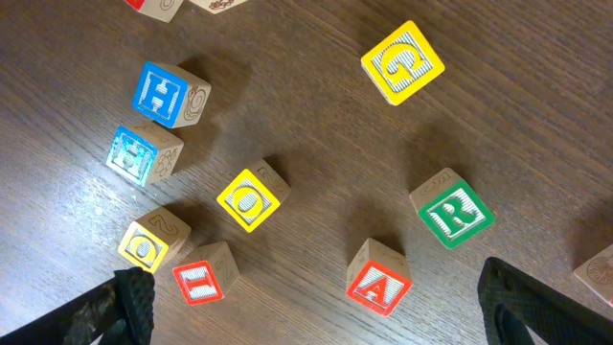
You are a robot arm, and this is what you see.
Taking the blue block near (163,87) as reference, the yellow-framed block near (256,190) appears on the right side in the photo.
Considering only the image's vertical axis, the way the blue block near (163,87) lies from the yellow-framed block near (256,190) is up.
